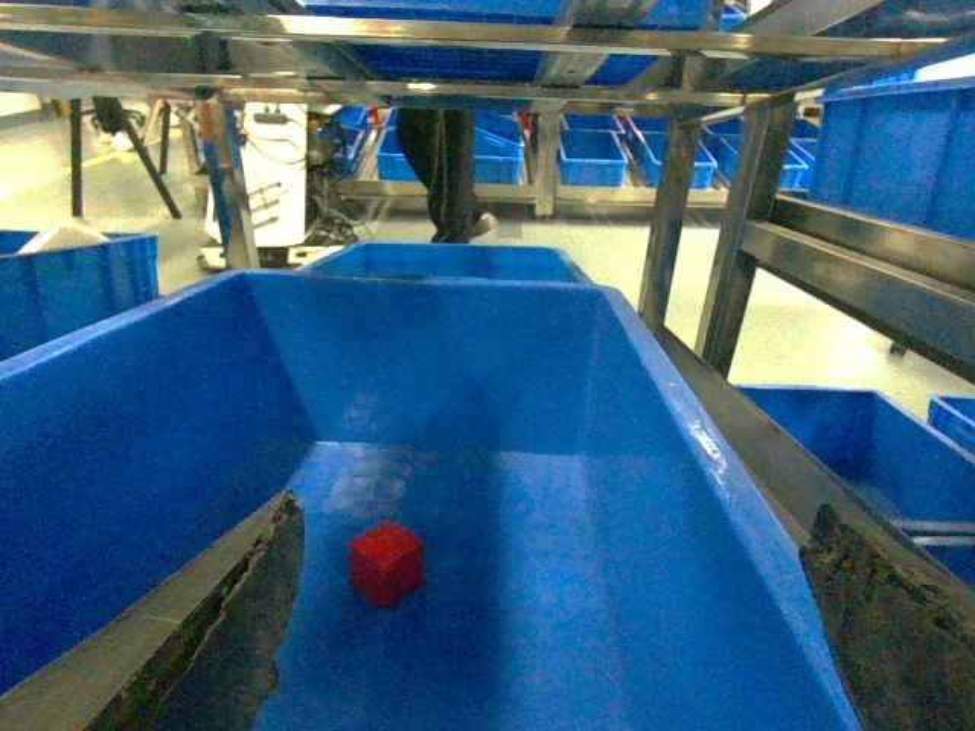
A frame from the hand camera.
What's the red magnetic block at (387,552)'s width, in cm? Roughly is fine.
5
dist the large blue bin at (617,585) to the red magnetic block at (387,552), in cm? Roughly is fine.
15
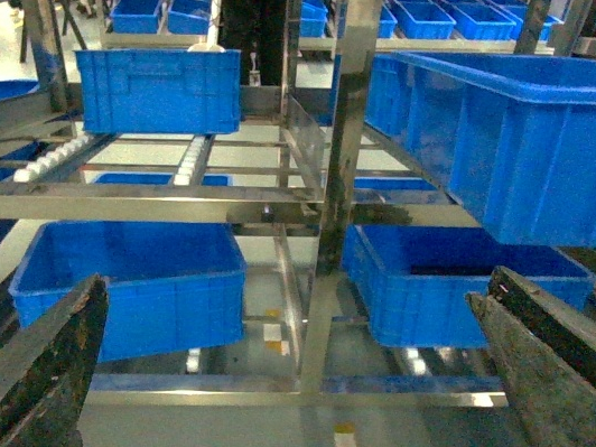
What's the crate at (139,91)'s width, in cm? Roughly is fine.
16
